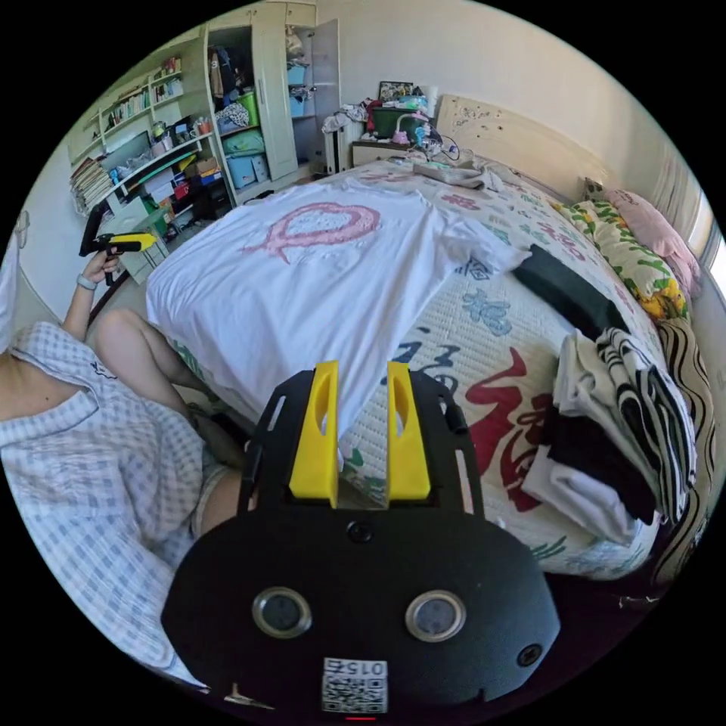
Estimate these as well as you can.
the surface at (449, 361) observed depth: 22.6 cm
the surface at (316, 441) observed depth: 7.3 cm
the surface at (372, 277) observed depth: 28.1 cm
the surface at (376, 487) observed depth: 21.1 cm
